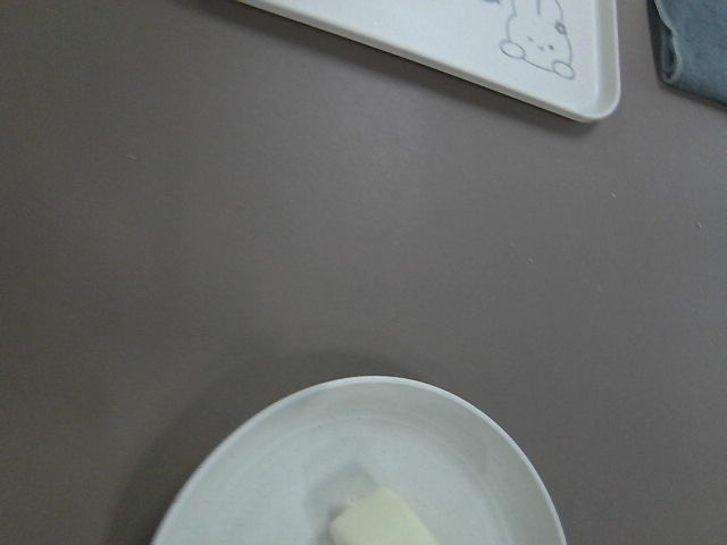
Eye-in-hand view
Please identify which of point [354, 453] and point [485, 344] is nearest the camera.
point [354, 453]
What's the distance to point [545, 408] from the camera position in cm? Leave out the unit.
29.8
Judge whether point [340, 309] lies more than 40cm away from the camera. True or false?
false
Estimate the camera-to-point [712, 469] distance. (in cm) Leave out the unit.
33.0
